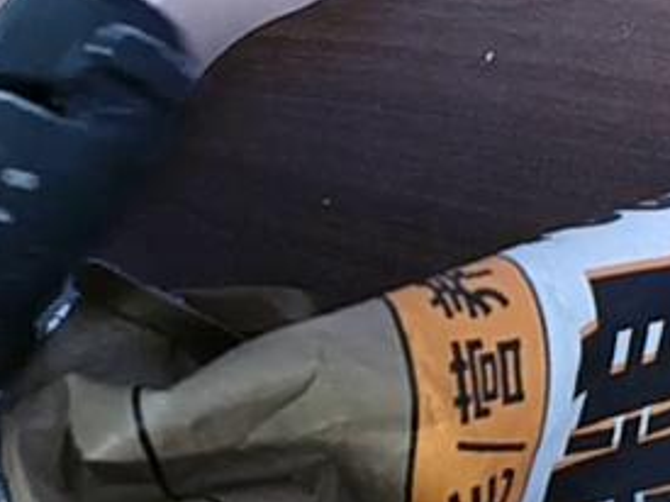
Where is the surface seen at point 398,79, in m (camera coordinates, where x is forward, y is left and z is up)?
(0.422, -0.033, 0.088)

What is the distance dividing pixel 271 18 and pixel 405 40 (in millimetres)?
82

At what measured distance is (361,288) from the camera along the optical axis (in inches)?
14.94

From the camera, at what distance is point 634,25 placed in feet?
1.300

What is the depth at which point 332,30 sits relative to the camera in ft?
1.469

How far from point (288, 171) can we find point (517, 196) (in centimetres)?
11.6

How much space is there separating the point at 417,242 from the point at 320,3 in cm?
16.4

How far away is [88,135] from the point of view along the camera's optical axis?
0.282ft

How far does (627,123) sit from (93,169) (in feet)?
1.102

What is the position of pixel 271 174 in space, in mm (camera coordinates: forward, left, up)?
(419, 32, 39)

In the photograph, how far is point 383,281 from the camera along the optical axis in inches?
14.89

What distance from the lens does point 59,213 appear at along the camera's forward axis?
0.089 meters

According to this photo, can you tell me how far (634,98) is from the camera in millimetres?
380

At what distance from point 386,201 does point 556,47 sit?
4.71 inches

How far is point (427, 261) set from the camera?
1.234ft

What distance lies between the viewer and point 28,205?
8.7 centimetres

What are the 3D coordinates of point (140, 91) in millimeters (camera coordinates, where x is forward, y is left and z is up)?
(92, 22, 18)
